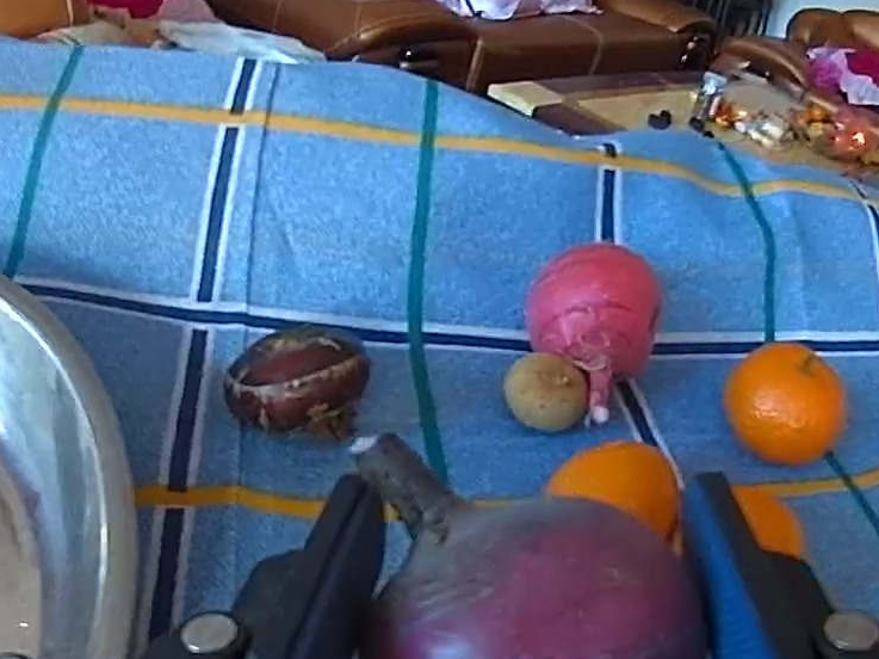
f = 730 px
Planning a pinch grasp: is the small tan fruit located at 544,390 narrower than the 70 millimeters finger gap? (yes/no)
yes

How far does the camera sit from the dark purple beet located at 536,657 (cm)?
roughly 8.2 centimeters

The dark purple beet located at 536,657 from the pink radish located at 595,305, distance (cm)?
roughly 17.0 centimeters

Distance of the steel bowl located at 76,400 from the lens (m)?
roughly 0.156 meters

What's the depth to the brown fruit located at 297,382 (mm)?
roughly 195 millimeters

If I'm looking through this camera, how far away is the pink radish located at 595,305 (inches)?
roughly 9.7 inches

